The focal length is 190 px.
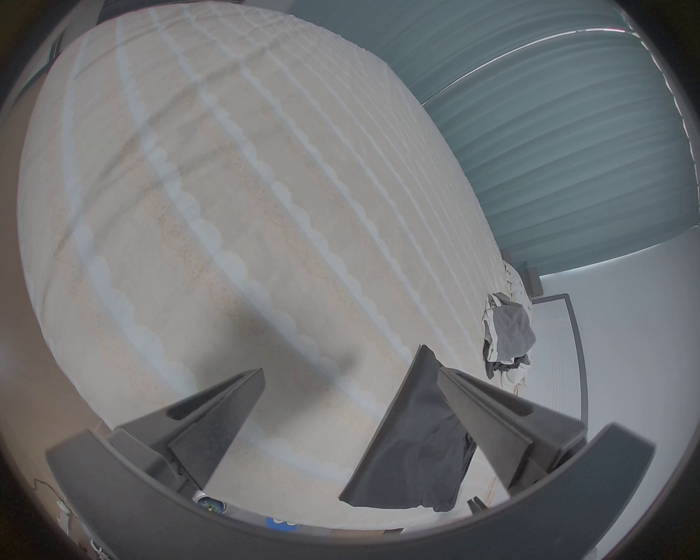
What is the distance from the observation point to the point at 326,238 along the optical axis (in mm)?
183

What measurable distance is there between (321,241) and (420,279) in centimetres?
17.3

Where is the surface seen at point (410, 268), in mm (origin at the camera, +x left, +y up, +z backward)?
(-89, 17, -268)

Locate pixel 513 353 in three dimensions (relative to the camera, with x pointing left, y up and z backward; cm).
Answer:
(-47.7, -21.4, -42.1)

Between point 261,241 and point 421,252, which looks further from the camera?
point 421,252

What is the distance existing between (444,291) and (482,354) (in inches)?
11.44

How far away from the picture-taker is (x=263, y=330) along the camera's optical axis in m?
0.127

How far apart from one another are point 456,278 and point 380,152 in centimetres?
30.2

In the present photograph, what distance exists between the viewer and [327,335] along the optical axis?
0.160 metres

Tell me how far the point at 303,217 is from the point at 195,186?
9.7 cm

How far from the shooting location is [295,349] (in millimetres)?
139

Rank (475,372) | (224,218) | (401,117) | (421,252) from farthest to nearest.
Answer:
1. (401,117)
2. (475,372)
3. (421,252)
4. (224,218)

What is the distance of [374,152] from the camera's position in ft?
0.925

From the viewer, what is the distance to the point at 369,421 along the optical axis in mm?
166

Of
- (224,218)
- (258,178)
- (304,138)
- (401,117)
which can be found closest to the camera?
(224,218)

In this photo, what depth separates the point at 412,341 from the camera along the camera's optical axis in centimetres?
23.6

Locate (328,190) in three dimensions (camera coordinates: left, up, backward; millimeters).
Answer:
(23, 99, -197)

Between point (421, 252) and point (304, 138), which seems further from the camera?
point (421, 252)

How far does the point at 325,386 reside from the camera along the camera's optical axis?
14.7 cm

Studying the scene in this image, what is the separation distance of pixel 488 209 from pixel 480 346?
4.383ft

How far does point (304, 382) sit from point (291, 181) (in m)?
0.183

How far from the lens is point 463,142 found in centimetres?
103.5
